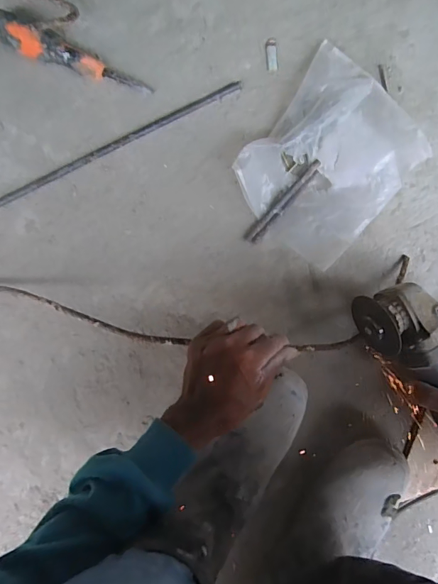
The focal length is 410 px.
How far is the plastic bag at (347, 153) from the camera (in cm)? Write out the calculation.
Edges: (394, 100), (269, 243)
Physical size ≈ 21.3 cm
Apparent size = √((394 − 269)² + (243 − 100)²) = 190 px
Distance = focal length × physical size / apparent size = 410 × 21.3 / 190 = 46.0 cm
